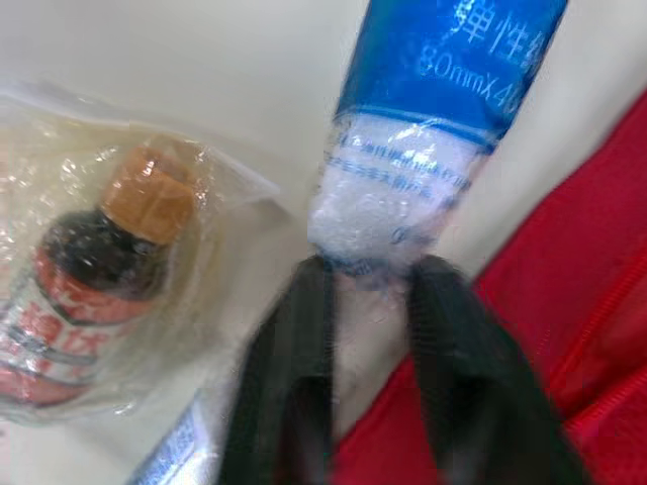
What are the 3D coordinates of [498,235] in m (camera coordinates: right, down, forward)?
(0.047, -0.001, 0.108)

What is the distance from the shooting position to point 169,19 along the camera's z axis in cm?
9.0

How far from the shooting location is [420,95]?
0.073m

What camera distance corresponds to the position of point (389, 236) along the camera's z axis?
0.082 m

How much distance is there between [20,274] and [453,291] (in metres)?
0.091

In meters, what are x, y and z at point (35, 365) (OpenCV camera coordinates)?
(-0.063, 0.027, 0.084)

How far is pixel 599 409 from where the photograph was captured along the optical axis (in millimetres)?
103

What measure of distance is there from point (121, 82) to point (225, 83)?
0.024 metres

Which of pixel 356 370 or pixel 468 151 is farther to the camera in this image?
pixel 356 370

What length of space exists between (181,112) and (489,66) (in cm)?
6.8

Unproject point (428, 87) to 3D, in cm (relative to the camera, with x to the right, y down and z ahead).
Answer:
(1.9, -2.8, 7.2)

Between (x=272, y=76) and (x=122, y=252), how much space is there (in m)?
0.053

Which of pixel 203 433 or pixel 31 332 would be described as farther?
pixel 203 433

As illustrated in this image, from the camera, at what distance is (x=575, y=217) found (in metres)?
0.104

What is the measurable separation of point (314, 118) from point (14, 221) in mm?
77

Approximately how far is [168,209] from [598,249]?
4.31 inches

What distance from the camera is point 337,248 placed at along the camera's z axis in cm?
8.5

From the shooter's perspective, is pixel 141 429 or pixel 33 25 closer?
pixel 33 25

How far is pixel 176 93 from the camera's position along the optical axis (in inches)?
3.65

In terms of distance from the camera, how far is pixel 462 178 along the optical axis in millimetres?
79

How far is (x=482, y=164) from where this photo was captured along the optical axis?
0.266ft
